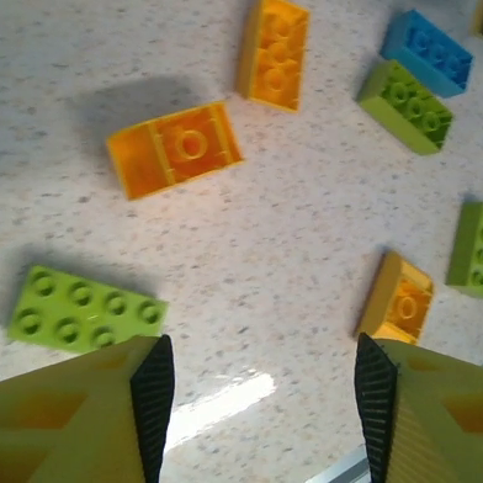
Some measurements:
Question: I want to know how far the long green block at (86, 311) is from the camera. (in metres)
Answer: Roughly 0.211 meters.

Question: what's the side-to-side gap from the fingers to the long green block at (86, 311)
(in metres)
Answer: 0.079 meters left to line up with the long green block at (86, 311).

Question: How far would the fingers have to move in a straight line to touch the orange brick at (190, 148)? (in metres)
Answer: Distance is 0.143 meters.

